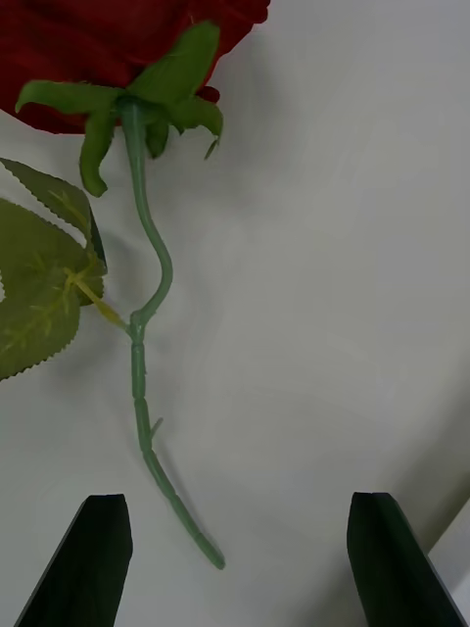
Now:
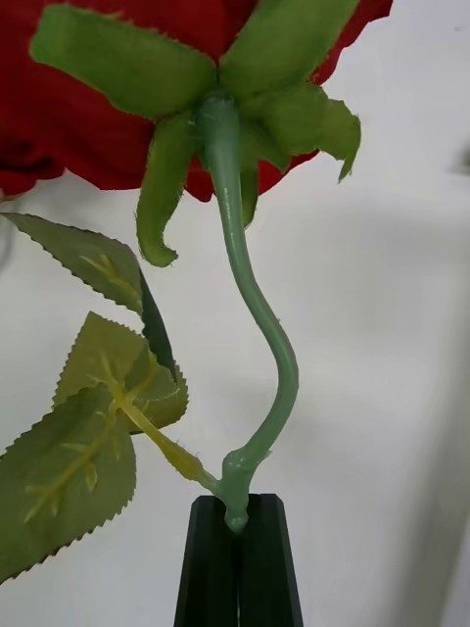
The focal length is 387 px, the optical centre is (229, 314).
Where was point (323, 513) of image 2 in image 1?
[283, 492]
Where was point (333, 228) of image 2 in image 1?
[402, 172]
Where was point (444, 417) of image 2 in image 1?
[441, 418]
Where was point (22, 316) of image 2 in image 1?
out of view
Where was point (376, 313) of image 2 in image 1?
[414, 288]
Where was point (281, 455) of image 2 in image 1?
[256, 423]
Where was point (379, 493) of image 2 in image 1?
[348, 481]
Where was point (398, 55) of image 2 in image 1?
out of view
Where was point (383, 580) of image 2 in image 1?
[322, 563]
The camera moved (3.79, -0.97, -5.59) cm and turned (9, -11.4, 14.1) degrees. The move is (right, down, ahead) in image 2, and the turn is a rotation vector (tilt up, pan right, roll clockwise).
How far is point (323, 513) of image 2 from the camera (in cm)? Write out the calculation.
Same point in image 1: (283, 492)
Lens distortion: small
With the camera's turn undone = (283, 492) rotated by (-9, 11.4, -14.1) degrees = (431, 554)
Parallax in x = 431 - 323 = 108 px
Pixels from centre = 431 - 229 = 202 px
Depth = (focal length · move right - pixels from centre · move ahead) / parallax = (387 · 3.79 - 202 · (-5.59)) / 108 = (1466.73 - (-1129.18)) / 108 = 2595.91 / 108 = 24.0 cm
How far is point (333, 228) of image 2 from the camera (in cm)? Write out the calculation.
Same point in image 1: (402, 172)
Lens distortion: small
With the camera's turn undone = (402, 172) rotated by (-9, 11.4, -14.1) degrees = (454, 178)
Parallax in x = 454 - 333 = 121 px
Pixels from centre = 454 - 229 = 225 px
Depth = (focal length · move right - pixels from centre · move ahead) / parallax = (387 · 3.79 - 225 · (-5.59)) / 121 = (1466.73 - (-1257.75)) / 121 = 2724.48 / 121 = 22.5 cm
